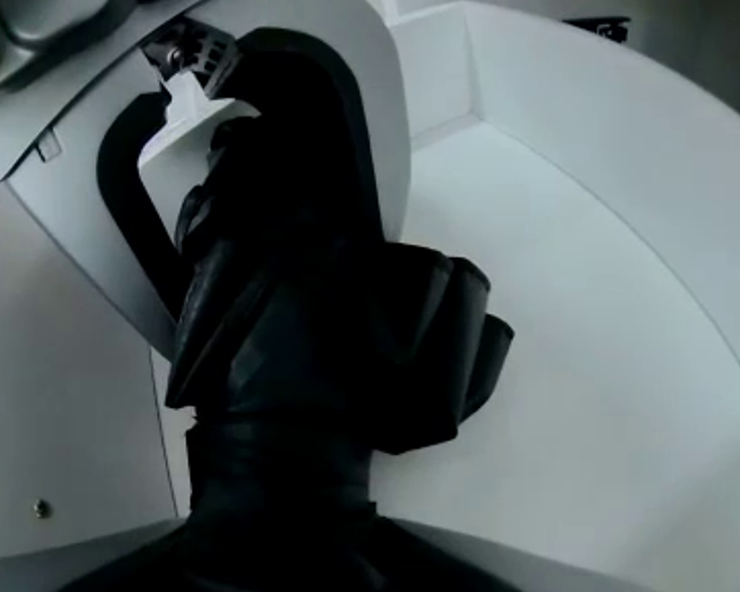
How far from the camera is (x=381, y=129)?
4.32 inches

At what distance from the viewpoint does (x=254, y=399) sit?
0.279ft

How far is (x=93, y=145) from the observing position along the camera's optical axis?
66 mm

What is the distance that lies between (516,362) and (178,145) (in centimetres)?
21.3

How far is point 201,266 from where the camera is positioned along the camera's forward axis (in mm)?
90

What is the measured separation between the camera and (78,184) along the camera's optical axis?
0.07m

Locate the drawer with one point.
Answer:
[608,225]

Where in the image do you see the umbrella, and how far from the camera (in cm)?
(281, 348), 8.3 cm

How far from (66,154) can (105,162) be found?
0.01m

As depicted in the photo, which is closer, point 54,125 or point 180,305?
point 54,125

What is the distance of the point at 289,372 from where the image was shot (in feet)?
0.27

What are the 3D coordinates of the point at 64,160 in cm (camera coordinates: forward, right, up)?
(6.2, -8.2, 4.5)

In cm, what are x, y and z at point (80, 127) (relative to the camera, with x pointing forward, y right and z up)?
(6.2, -7.6, 5.4)

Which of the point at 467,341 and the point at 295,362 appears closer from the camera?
the point at 295,362

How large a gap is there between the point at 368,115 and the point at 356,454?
0.12 meters

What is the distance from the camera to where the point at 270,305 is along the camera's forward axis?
0.281 feet

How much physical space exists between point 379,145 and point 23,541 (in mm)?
196

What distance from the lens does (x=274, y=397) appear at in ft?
0.28
